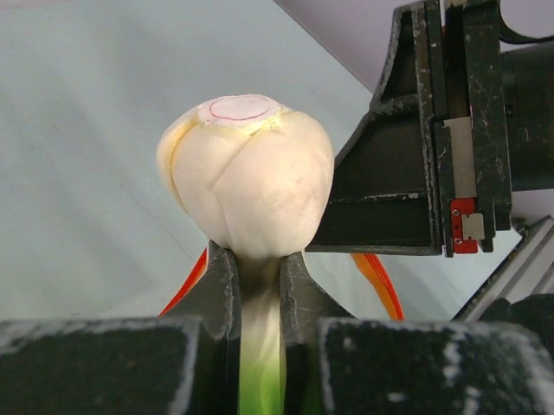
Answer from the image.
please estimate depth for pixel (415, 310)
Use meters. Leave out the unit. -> 0.444
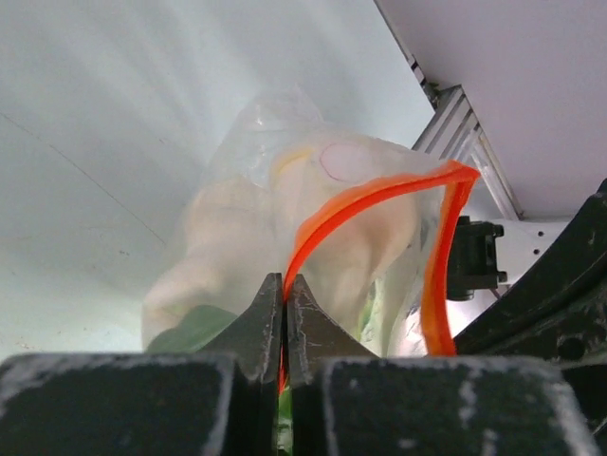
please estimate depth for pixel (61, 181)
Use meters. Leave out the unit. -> 0.317
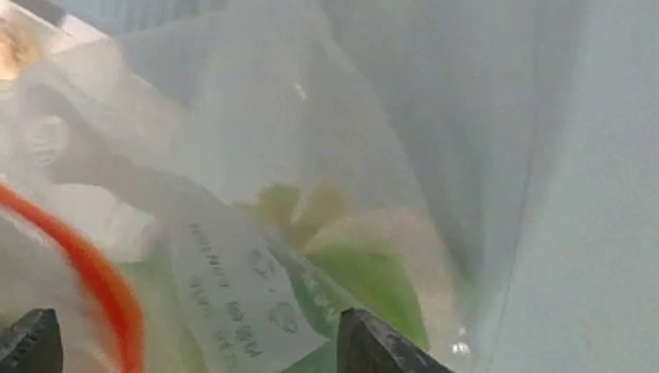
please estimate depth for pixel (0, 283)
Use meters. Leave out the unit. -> 0.162
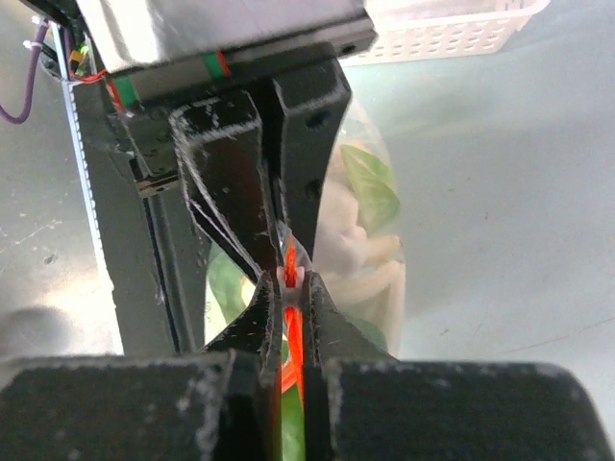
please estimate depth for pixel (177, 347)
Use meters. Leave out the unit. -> 0.413
